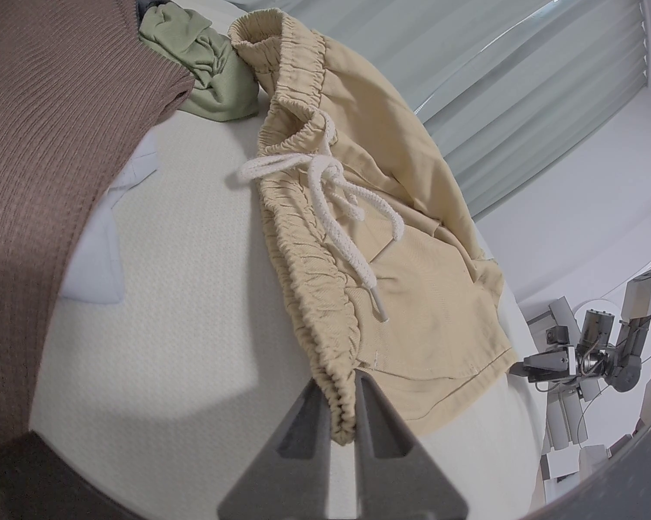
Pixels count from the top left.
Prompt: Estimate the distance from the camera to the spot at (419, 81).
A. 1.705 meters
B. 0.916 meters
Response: B

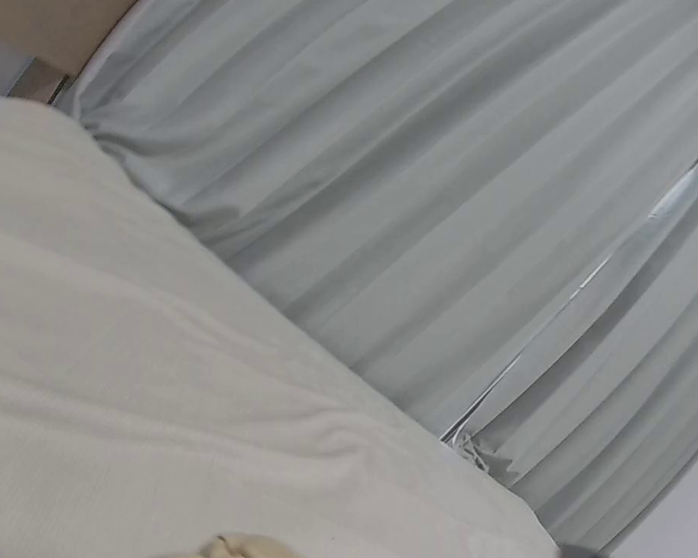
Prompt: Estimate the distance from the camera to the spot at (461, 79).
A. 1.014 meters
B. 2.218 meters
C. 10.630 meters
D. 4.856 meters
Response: A

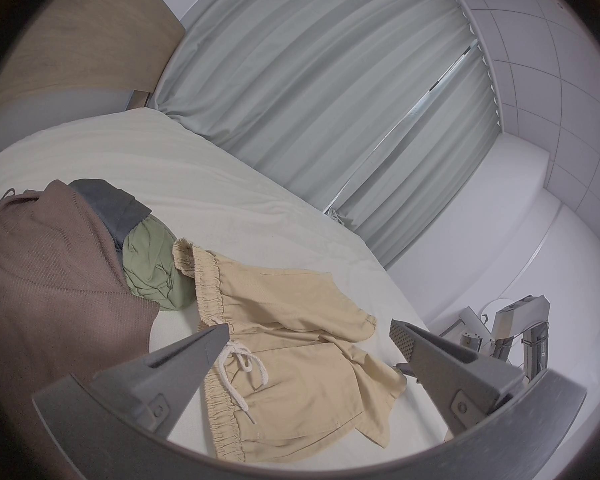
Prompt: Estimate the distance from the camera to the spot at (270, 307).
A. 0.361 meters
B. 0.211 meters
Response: B

